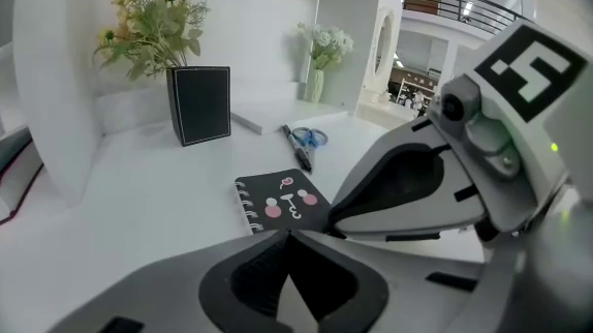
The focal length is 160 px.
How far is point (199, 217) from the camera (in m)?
0.125
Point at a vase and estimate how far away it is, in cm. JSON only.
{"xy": [199, 91], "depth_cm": 20.1}
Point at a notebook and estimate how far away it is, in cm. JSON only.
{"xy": [280, 200], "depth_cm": 14.9}
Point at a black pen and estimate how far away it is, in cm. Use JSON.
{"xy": [301, 153], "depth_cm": 23.2}
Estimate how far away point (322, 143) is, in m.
0.294
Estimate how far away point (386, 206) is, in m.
0.090
